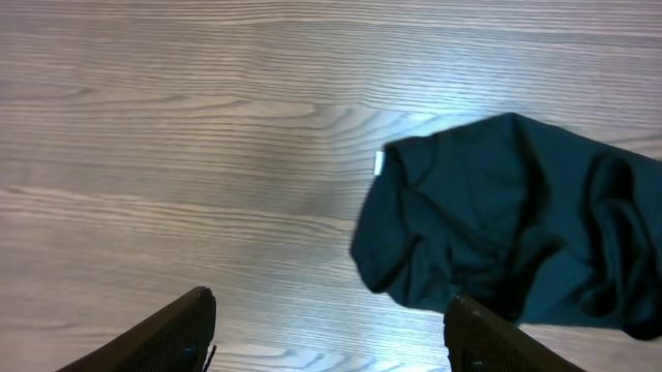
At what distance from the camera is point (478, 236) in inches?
13.61

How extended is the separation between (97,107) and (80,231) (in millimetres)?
149

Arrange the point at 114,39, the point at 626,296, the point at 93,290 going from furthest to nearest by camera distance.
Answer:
the point at 93,290 → the point at 114,39 → the point at 626,296

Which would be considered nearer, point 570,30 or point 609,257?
point 609,257

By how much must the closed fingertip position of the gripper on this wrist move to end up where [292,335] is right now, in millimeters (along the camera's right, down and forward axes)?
(-46, 140, 297)

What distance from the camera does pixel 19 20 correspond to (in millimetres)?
381

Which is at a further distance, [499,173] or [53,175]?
[53,175]

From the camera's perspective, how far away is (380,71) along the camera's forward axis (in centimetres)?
35.8

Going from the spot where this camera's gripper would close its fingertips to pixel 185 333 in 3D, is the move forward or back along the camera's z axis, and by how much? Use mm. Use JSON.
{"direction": "back", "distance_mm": 18}

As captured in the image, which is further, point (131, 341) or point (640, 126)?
point (640, 126)

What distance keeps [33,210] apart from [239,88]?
0.293 meters

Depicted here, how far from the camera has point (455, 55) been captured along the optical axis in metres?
0.351

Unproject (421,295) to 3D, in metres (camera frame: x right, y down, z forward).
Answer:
(0.095, 0.115, 0.357)

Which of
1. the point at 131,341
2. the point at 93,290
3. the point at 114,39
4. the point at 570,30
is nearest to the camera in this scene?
the point at 131,341

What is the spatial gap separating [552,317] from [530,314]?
3.6cm

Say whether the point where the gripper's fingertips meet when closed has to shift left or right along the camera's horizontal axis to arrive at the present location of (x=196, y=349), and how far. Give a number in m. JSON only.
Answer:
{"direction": "left", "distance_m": 0.033}

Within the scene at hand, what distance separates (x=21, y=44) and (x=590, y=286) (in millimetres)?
664

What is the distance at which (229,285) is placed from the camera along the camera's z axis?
39.2cm

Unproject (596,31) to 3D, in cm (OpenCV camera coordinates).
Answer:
(27.0, -15.9, 34.0)

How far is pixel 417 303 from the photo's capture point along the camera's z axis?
0.361 m

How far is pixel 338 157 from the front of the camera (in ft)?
1.212

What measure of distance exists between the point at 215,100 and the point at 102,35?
149mm

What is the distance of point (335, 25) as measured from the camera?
357 mm

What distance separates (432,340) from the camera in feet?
1.252

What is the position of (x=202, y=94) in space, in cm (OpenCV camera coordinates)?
(-14.5, -10.3, 37.4)

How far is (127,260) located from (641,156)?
1.868 ft

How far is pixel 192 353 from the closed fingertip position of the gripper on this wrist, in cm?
3.7
